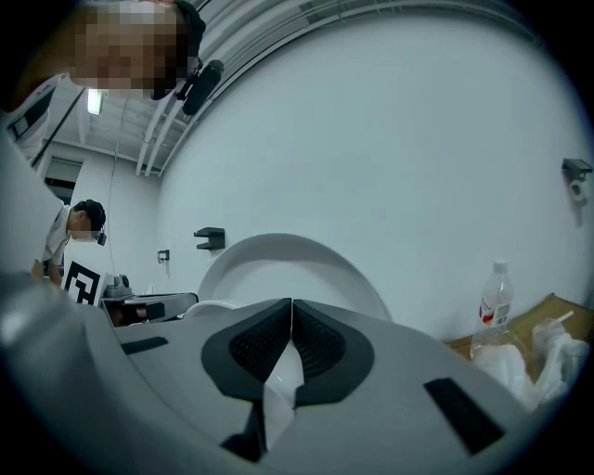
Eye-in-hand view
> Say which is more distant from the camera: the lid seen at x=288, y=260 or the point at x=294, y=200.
The point at x=294, y=200 lies farther out.
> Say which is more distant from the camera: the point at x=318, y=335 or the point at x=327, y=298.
The point at x=327, y=298 lies farther out.
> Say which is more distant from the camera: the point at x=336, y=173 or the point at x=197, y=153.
The point at x=197, y=153 lies farther out.
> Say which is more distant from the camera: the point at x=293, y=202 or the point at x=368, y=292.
The point at x=293, y=202 lies farther out.
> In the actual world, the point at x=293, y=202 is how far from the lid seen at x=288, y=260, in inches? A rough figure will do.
Around 12 in.
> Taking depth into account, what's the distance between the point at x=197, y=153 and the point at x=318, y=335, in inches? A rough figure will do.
59 in or so.
